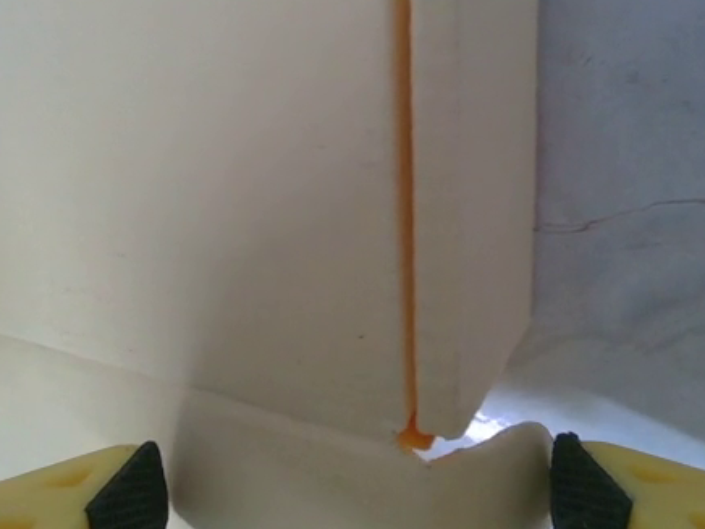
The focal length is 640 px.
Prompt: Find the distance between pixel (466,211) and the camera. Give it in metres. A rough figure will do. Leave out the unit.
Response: 0.07

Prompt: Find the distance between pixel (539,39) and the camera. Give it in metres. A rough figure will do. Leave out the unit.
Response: 0.10

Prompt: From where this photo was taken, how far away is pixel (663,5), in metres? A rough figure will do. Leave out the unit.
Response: 0.09

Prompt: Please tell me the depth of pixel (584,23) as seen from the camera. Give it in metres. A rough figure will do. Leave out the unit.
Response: 0.10

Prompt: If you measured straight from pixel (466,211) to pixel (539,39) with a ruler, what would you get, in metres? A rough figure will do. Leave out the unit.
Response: 0.04

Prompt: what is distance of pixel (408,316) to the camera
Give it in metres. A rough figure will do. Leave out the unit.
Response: 0.08

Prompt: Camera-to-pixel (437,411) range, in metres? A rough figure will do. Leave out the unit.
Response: 0.08

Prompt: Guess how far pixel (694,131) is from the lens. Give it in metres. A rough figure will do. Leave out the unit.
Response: 0.09

